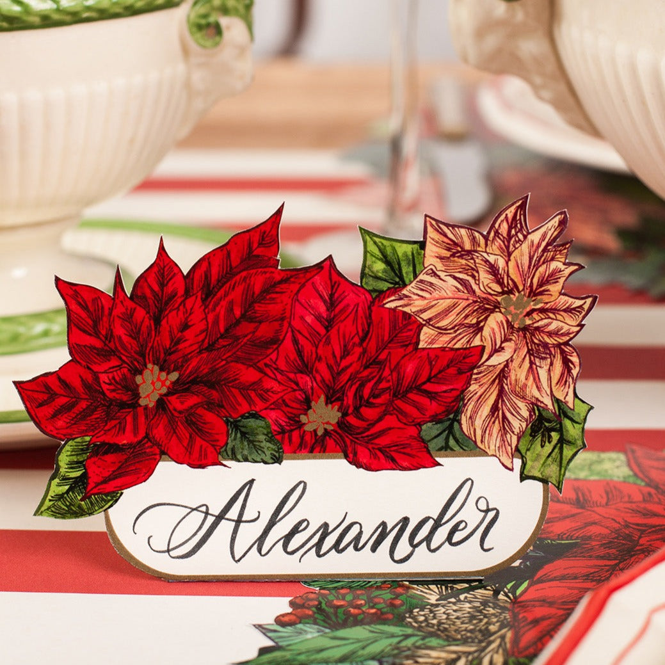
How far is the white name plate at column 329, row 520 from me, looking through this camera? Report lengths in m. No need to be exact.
~0.29 metres
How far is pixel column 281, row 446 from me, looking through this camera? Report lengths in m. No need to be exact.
~0.29 metres
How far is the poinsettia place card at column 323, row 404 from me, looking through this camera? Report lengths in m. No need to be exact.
~0.29 metres
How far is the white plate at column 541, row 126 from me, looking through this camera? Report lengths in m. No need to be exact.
~0.56 metres
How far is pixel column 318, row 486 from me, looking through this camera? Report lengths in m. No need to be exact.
~0.29 metres
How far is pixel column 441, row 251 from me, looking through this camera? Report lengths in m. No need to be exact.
~0.28 metres
